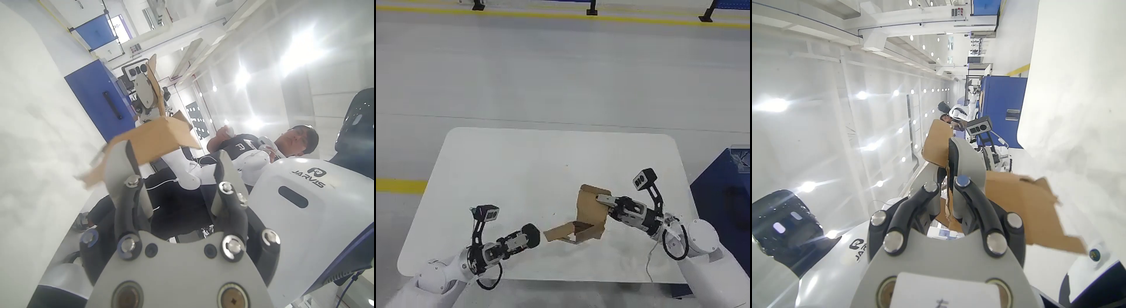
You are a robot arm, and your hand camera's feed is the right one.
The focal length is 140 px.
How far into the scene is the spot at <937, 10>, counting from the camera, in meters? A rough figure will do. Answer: Depth: 3.57 meters.
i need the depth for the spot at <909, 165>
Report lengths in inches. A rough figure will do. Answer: Its depth is about 234 inches.
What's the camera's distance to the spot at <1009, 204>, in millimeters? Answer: Looks like 136 millimeters.
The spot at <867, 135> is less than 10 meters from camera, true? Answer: Yep.
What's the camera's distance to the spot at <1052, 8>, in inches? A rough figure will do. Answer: I'd estimate 17 inches.
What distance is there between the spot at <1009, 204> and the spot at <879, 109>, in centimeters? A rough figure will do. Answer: About 489 centimeters apart.
